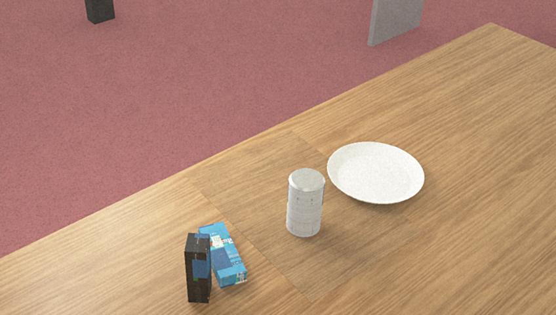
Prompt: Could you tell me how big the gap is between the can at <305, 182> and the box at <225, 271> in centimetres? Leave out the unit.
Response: 11.5

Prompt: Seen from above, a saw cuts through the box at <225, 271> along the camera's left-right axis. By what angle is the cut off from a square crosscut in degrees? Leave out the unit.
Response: 24

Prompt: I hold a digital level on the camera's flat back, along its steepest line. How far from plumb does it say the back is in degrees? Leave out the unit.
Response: 38

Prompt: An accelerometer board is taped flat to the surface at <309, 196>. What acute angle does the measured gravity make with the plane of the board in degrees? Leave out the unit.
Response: 0

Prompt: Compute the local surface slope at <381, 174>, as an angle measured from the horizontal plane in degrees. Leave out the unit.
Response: 0

